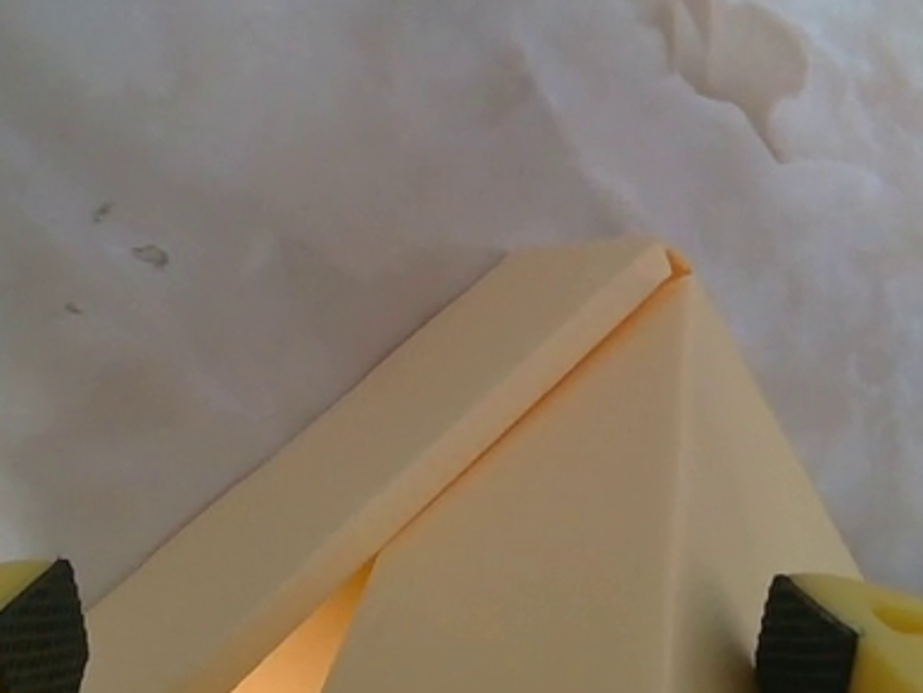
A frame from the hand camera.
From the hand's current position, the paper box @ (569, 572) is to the right.
